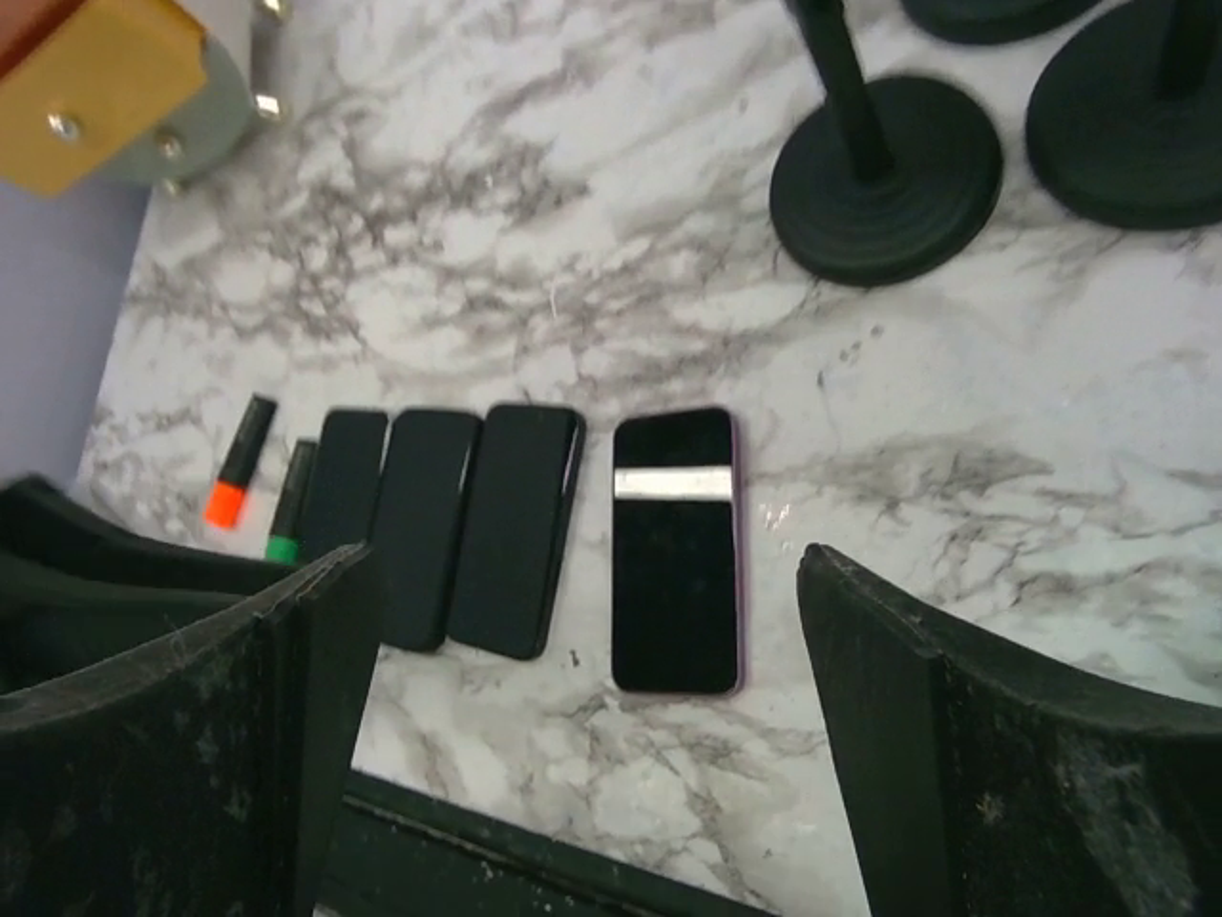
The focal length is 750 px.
Find the depth of the phone located at 676,583.
=> Approximately 37.9 centimetres.
Can you estimate how long the phone located at 676,583 is?
=> Approximately 14.2 centimetres.
Please report the distance between the lens and the stand located at 888,176.
=> Approximately 36.2 centimetres.
